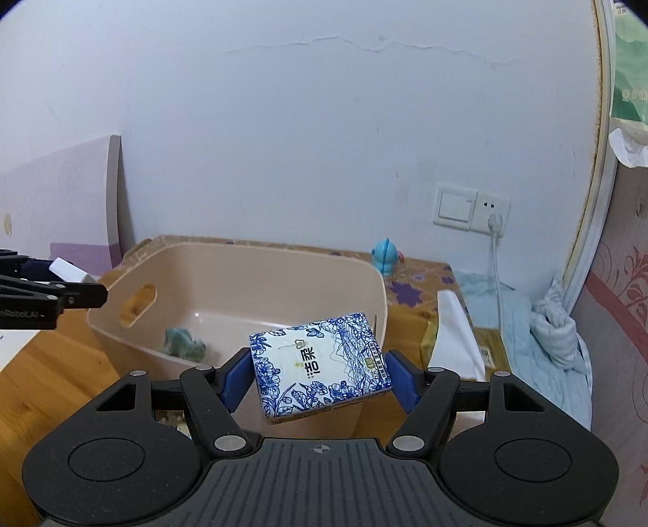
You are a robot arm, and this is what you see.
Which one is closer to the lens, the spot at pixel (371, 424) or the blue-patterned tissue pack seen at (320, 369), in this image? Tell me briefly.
That's the blue-patterned tissue pack seen at (320, 369).

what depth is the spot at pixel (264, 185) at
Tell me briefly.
That's 0.630 metres.

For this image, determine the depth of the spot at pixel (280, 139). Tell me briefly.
Estimated at 0.573 metres.

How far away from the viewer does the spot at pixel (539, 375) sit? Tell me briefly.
Roughly 0.430 metres from the viewpoint.

